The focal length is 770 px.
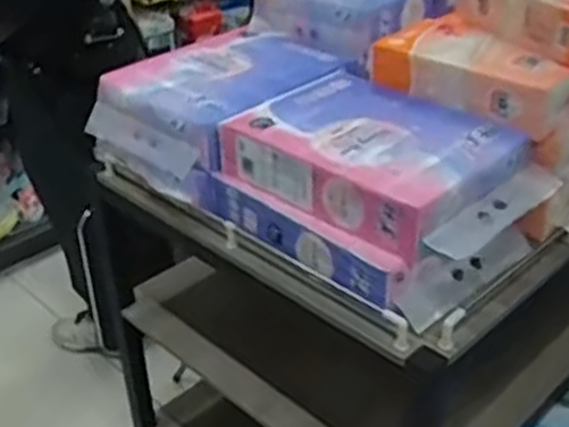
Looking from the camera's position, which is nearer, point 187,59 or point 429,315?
point 429,315

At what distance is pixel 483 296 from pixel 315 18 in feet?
2.279

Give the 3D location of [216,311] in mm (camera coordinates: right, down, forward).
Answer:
(-134, 193, 1516)

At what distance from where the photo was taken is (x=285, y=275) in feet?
3.710

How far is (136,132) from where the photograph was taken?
1.312m

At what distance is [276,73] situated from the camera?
1.329 m

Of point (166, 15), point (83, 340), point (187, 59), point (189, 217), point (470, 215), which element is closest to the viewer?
point (470, 215)

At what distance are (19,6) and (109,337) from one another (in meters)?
0.751

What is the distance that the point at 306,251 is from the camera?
43.63 inches

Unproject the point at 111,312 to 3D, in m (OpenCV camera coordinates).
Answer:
(-0.365, 0.210, 1.634)

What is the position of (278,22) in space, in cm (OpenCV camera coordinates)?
(-1.2, -39.4, 158.6)

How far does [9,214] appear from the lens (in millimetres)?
2574

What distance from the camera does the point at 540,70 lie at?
1165mm

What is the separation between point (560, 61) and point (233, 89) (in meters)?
0.515

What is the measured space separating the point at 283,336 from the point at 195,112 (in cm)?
47.1

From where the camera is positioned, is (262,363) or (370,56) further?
(262,363)

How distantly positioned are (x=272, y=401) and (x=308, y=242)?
0.396 m

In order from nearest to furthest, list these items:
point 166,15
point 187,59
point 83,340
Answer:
point 187,59 < point 83,340 < point 166,15

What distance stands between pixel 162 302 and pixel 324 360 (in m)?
0.362

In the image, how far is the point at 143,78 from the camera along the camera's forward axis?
1318 millimetres

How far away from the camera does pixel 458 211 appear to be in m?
1.027

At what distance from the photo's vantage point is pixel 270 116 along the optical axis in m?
1.195

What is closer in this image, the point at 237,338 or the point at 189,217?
the point at 189,217
